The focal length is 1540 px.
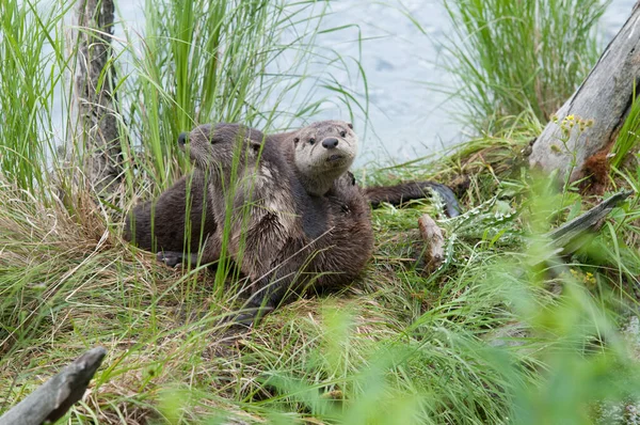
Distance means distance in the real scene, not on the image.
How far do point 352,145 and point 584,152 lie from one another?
161 centimetres

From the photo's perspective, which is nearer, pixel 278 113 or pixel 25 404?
pixel 25 404

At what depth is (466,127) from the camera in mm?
11266

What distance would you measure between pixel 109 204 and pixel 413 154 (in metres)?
5.14

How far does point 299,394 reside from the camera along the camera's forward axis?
4.59 metres

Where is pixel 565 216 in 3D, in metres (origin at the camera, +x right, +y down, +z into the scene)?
(1.10, 0.02, 6.93)

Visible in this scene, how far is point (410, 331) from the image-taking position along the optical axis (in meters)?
5.30

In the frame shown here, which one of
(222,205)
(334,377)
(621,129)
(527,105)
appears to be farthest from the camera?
(527,105)

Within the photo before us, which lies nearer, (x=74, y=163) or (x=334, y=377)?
(x=334, y=377)

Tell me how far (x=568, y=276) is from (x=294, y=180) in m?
1.18

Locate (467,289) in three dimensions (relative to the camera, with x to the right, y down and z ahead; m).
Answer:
(0.57, 0.30, 5.91)

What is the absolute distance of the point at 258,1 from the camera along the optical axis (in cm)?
761

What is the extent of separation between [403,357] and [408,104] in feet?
32.8

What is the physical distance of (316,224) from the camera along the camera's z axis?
20.7ft

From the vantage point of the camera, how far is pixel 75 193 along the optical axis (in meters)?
6.46

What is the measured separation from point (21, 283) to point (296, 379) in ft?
3.34

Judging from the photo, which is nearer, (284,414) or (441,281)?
(284,414)

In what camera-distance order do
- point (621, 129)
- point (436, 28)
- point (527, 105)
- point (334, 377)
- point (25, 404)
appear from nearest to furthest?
point (25, 404)
point (334, 377)
point (621, 129)
point (527, 105)
point (436, 28)

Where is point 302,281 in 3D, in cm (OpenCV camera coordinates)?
(-7, 28, 629)

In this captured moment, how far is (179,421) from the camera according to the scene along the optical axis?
4.03m

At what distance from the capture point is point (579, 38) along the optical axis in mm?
10266

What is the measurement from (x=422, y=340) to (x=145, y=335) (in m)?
0.89

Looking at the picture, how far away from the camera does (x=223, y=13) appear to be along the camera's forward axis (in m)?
7.37
